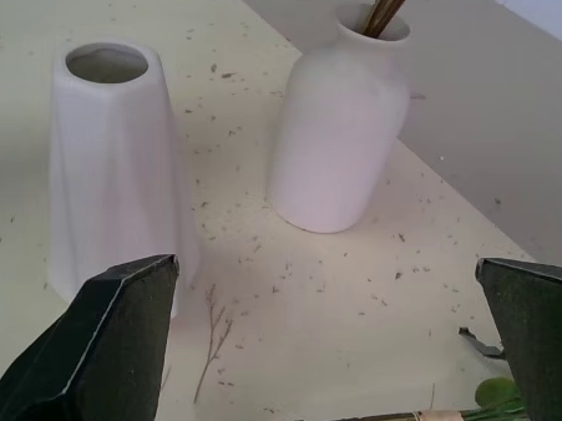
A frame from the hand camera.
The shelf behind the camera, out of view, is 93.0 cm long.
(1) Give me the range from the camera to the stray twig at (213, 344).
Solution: 27.1 centimetres
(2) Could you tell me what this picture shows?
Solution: Two white vases stand on a pale surface scattered with plant debris, with a tied bundle of stems at the bottom edge and dark gripper fingers on either side.
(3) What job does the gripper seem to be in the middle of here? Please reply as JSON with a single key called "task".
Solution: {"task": "arranging stems in vases"}
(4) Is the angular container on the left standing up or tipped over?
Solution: It is standing upright.
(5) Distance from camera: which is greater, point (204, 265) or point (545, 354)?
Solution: Point (204, 265)
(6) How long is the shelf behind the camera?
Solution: 93.0 cm
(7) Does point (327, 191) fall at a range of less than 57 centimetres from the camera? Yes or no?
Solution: Yes
